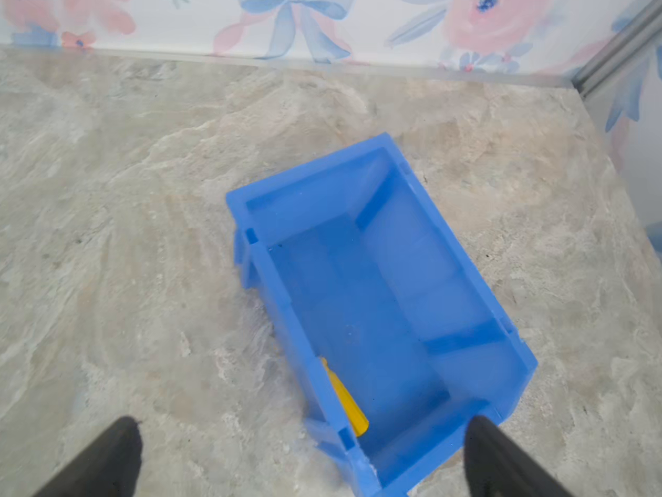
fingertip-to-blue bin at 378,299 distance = 285 mm
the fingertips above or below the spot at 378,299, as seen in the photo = below
